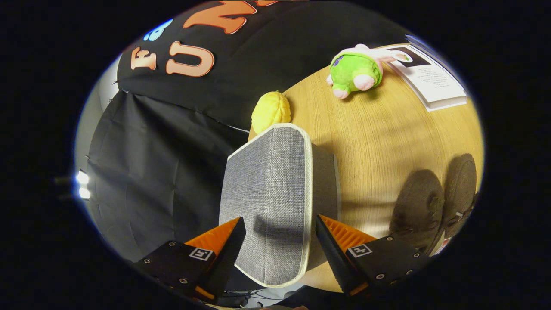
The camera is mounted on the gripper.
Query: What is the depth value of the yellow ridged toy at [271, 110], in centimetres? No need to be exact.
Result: 41
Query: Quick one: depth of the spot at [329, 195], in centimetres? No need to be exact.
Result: 22
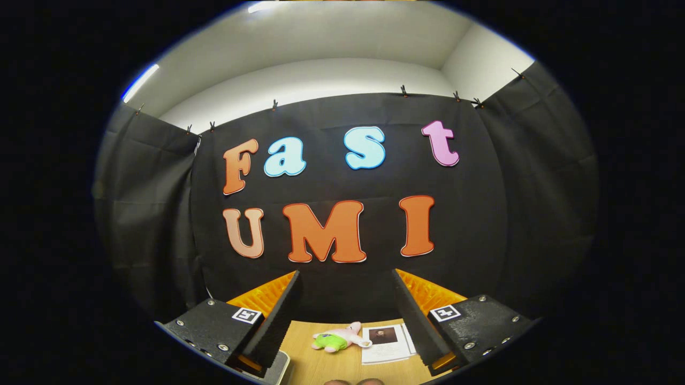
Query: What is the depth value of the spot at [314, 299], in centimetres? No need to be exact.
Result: 72
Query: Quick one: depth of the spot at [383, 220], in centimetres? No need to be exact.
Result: 75
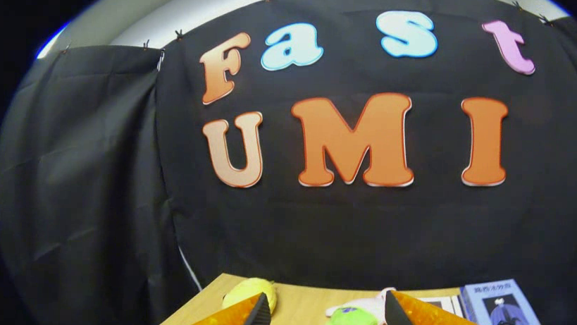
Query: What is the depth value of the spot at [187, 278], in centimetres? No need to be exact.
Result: 97
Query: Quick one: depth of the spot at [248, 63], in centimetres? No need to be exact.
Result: 85
